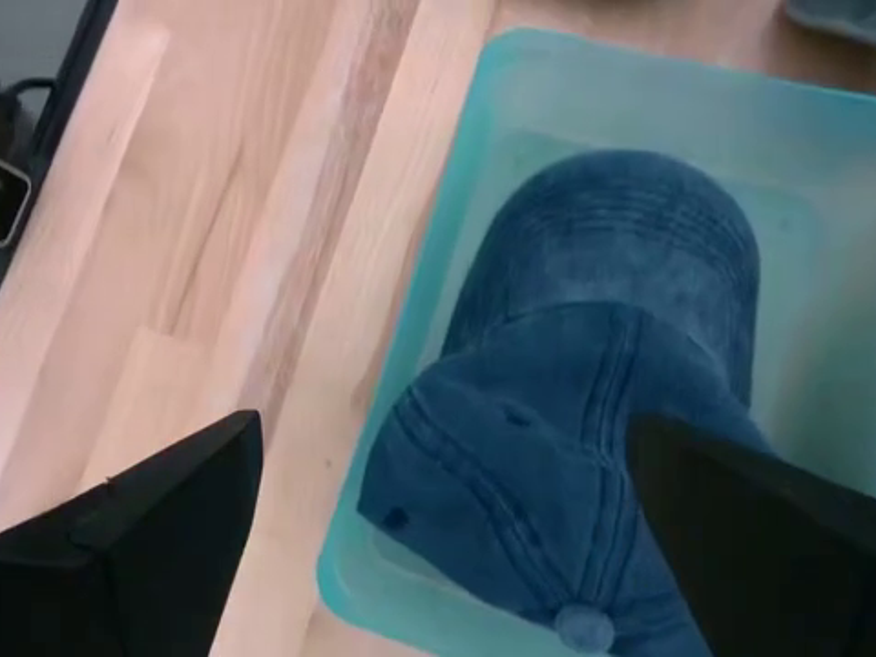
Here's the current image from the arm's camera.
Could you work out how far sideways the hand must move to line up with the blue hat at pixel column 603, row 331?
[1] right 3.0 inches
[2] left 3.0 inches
[1] right 3.0 inches
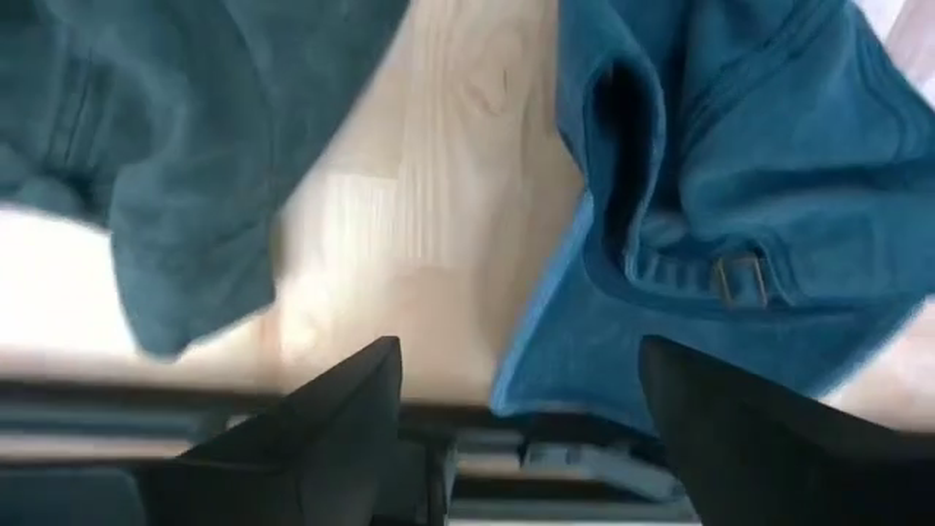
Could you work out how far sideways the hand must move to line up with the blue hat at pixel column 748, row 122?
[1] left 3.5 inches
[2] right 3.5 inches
[2] right 3.5 inches
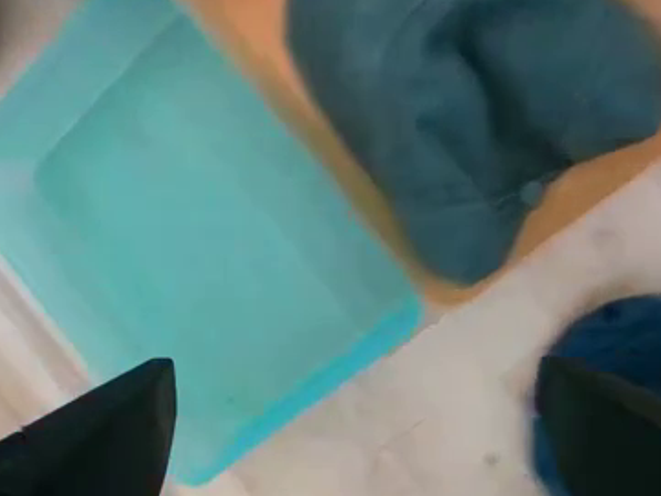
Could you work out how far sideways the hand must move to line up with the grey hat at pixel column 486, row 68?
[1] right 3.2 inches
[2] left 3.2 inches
[1] right 3.2 inches
